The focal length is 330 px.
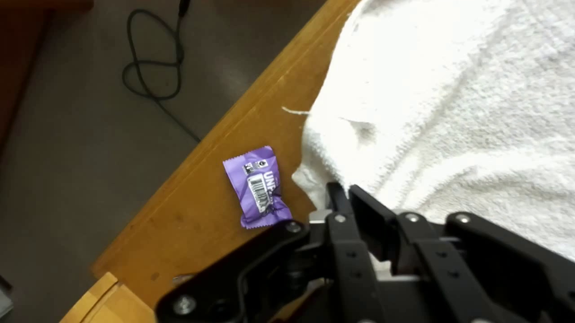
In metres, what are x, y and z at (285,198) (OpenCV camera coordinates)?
(-0.004, 0.031, 0.298)

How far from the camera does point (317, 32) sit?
0.234 meters

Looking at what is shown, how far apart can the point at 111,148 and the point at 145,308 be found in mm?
1194

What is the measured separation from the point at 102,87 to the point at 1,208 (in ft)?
3.961

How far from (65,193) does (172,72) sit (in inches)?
38.58

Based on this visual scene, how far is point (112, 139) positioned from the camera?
1425mm

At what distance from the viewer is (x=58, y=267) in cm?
199.7

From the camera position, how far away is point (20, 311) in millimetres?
2412

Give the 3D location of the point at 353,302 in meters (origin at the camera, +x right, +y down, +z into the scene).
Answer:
(0.015, 0.032, 0.076)

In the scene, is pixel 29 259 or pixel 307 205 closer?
pixel 307 205

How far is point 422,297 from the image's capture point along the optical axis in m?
0.087

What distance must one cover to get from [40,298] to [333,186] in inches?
111.97

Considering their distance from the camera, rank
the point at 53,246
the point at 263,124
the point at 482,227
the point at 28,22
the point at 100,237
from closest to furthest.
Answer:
the point at 482,227 < the point at 263,124 < the point at 28,22 < the point at 100,237 < the point at 53,246

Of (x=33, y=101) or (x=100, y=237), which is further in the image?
(x=100, y=237)

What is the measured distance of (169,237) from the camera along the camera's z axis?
0.374 metres

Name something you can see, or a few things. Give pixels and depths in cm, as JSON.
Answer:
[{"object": "purple packet", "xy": [258, 188], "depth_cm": 27.8}]

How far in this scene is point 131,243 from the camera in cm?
40.2

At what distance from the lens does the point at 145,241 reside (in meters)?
0.391
